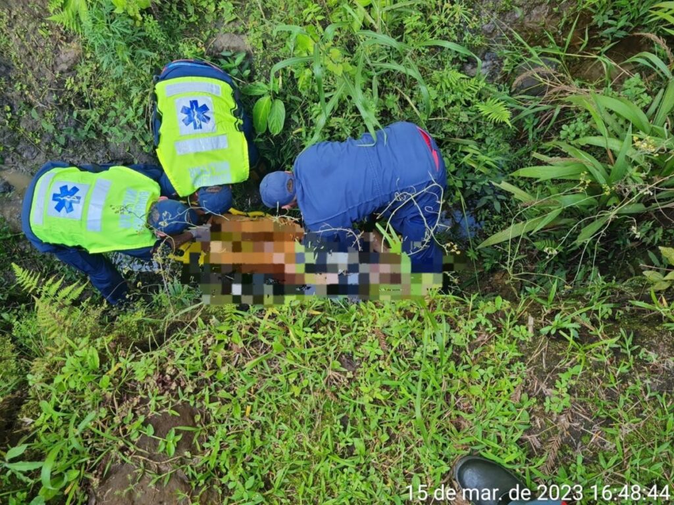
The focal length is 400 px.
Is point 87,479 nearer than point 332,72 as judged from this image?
Yes

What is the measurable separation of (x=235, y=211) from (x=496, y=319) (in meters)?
2.12

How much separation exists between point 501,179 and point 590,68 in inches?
39.8

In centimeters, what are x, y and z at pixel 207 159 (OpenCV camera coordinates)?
(-95, -68, 297)

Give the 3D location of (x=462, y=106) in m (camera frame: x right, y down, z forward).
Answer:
(0.95, -1.10, 3.06)

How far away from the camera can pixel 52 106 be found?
11.9 feet

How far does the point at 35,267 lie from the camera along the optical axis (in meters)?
3.88

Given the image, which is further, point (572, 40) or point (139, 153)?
point (139, 153)

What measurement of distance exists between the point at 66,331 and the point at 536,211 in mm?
3070

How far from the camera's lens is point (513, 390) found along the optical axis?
214 centimetres

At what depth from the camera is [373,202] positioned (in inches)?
109

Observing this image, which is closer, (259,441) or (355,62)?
(259,441)

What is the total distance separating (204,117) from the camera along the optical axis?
288cm

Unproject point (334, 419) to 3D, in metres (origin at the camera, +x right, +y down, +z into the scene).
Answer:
(-0.01, 0.90, 2.17)

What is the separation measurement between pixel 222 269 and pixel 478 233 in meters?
2.03

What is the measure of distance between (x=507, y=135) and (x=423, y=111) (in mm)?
663

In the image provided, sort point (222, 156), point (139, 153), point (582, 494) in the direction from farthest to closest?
point (139, 153)
point (222, 156)
point (582, 494)

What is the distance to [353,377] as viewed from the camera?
225 centimetres

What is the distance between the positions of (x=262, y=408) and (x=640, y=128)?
2.81 meters

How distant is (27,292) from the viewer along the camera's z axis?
379 centimetres

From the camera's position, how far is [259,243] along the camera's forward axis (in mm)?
2998

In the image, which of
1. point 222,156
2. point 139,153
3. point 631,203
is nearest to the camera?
point 631,203

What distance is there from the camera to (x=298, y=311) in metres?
2.38
